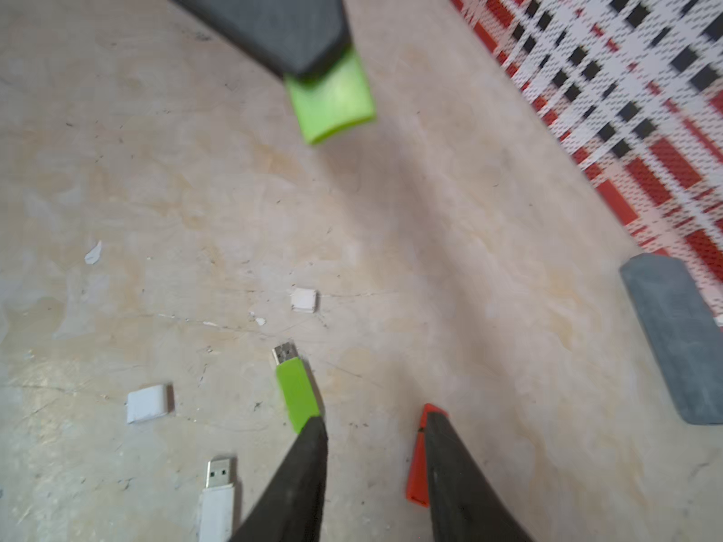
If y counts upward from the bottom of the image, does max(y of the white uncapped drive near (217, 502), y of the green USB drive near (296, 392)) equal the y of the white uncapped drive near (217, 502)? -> No.
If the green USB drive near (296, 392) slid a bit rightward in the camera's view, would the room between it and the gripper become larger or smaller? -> Smaller.
